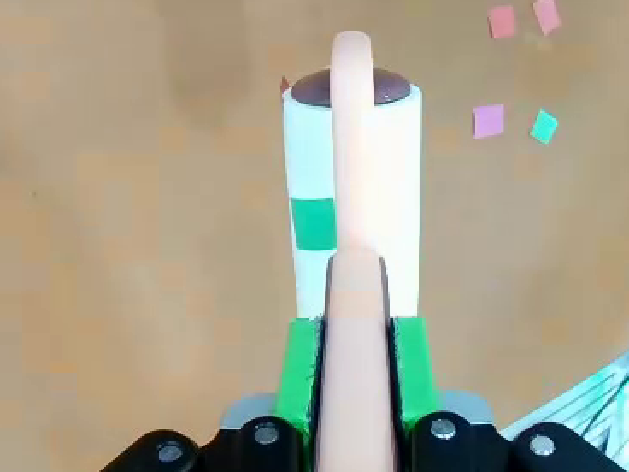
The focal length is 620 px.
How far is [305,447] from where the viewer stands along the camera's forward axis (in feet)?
0.353

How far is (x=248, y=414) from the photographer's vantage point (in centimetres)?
11.7

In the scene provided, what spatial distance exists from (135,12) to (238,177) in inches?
4.62

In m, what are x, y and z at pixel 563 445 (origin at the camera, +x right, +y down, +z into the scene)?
(0.043, 0.037, 0.098)

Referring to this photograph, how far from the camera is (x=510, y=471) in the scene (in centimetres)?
9.9

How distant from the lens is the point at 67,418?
0.370 m

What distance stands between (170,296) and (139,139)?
101 mm

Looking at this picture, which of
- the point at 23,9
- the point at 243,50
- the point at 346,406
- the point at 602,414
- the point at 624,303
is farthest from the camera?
the point at 602,414

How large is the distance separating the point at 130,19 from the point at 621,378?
0.842 meters

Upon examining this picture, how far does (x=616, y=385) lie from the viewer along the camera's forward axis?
2.768 ft

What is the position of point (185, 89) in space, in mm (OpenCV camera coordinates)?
(-75, -83, 346)

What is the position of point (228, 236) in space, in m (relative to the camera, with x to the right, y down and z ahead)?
(-0.054, 0.001, 0.387)

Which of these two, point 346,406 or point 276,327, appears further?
point 276,327

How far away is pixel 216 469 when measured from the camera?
10.1 cm

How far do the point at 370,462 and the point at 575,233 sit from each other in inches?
19.84

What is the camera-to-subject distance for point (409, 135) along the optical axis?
0.570ft

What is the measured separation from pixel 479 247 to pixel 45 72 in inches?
13.65

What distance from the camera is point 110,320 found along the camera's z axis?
0.366 metres

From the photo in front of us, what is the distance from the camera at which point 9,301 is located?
0.332m

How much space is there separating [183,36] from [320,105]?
201mm

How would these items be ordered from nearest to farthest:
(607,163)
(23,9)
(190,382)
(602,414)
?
1. (23,9)
2. (190,382)
3. (607,163)
4. (602,414)

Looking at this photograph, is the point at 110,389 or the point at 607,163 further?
the point at 607,163
